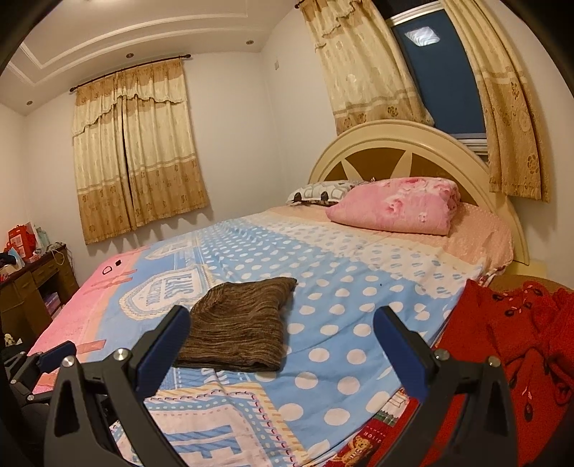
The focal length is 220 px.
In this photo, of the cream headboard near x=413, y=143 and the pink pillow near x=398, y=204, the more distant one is the cream headboard.
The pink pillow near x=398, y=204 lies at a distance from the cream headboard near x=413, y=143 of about 546 mm.
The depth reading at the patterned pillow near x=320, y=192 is 1333 mm.
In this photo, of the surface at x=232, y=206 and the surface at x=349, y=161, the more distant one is the surface at x=232, y=206.
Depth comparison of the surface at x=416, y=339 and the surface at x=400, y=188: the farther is the surface at x=400, y=188.
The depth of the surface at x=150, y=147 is 1778 mm.
